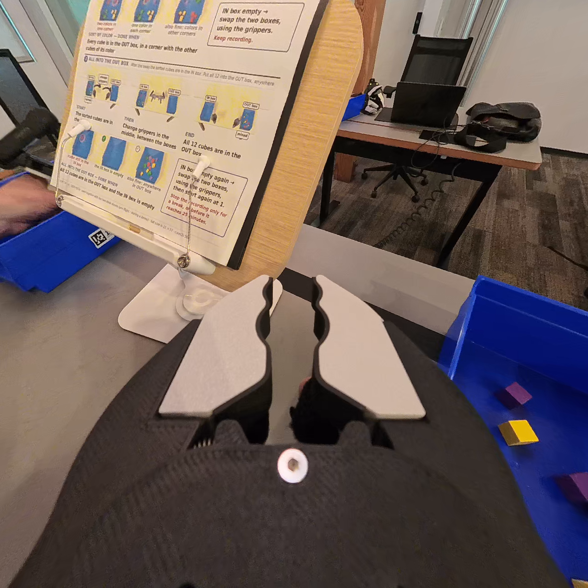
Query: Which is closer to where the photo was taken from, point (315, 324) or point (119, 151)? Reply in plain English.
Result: Between point (315, 324) and point (119, 151), the lens is nearest to point (315, 324).
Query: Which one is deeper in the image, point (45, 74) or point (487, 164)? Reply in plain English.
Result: Of point (487, 164) and point (45, 74), the more distant from the viewpoint is point (45, 74).
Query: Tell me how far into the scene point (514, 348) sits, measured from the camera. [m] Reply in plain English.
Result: Point (514, 348) has a depth from the camera of 0.321 m.
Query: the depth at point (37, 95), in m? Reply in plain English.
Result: Measured from the camera, point (37, 95) is 1.266 m away.
